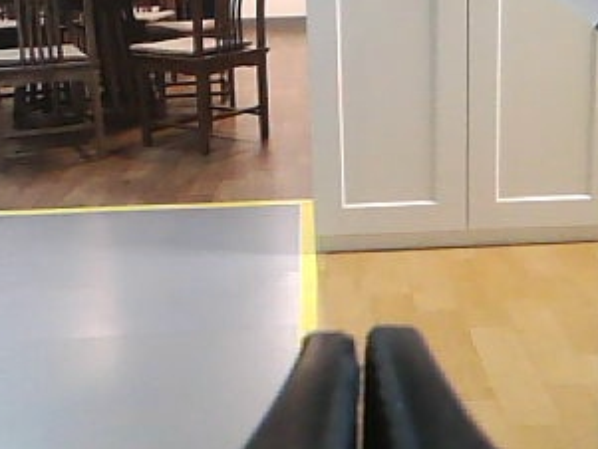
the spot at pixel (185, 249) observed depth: 324 cm
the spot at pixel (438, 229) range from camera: 317 cm
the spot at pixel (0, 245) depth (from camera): 340 cm
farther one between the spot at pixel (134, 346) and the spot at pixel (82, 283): the spot at pixel (82, 283)
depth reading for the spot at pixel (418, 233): 318 cm
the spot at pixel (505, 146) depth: 309 cm
